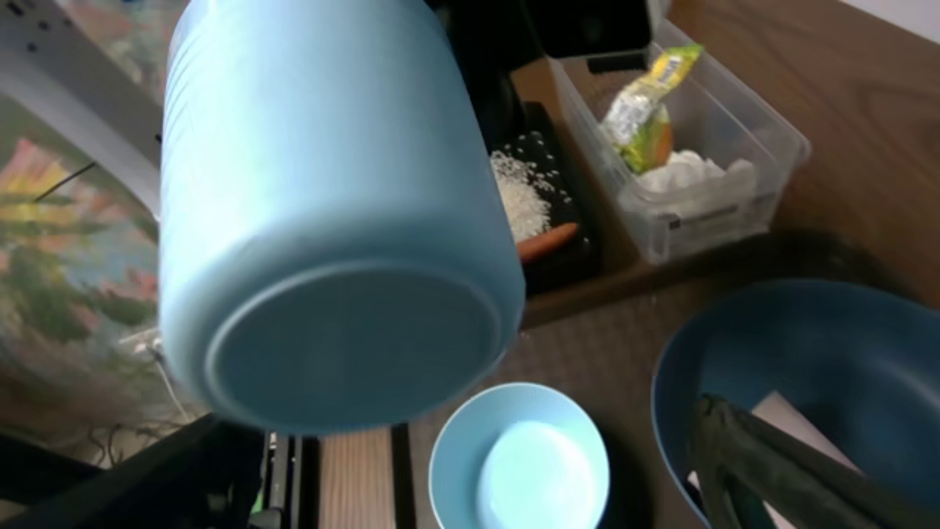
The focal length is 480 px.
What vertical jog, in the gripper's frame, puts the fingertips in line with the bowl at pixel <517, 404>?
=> You'd move 17.5 centimetres down.
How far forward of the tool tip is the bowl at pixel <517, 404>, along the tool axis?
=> The bowl at pixel <517, 404> is 21.0 centimetres ahead.
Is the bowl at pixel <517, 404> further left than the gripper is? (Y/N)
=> N
